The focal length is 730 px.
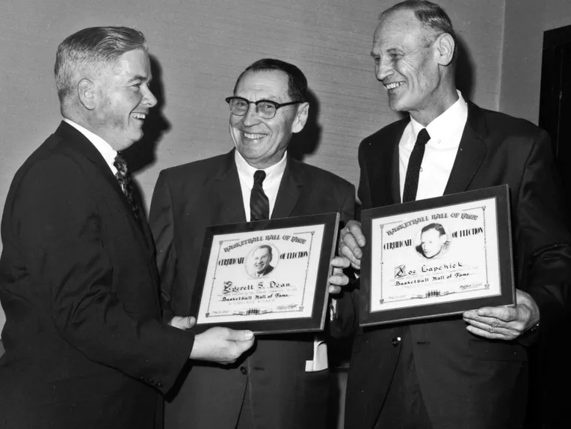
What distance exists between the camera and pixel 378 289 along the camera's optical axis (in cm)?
214

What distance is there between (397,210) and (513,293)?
449mm

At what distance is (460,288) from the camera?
200 cm

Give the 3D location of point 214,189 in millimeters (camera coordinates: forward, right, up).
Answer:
(2599, -250, 90)

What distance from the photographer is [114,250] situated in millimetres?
2009

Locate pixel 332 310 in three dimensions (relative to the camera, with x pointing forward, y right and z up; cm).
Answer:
(260, 17, -34)

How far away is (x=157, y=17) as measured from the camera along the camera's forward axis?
338cm

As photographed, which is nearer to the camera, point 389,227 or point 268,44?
point 389,227

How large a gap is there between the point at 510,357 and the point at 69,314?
1279 millimetres

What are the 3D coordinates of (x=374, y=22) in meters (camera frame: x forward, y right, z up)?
(3.88, 0.47, 1.01)

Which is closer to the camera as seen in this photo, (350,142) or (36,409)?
(36,409)

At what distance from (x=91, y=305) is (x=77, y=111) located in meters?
0.60

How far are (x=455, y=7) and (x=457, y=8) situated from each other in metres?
0.01

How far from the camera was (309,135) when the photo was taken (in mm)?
3736

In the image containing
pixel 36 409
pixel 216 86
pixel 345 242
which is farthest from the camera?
pixel 216 86

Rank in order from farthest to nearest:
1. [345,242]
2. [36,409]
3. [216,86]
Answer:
1. [216,86]
2. [345,242]
3. [36,409]

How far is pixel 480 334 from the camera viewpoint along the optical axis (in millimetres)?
2045

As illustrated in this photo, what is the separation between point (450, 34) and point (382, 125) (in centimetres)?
141

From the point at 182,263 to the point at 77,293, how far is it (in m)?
0.64

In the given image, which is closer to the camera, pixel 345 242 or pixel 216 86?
pixel 345 242

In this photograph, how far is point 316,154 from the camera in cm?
376

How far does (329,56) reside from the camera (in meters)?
3.77

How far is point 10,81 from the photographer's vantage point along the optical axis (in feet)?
10.2
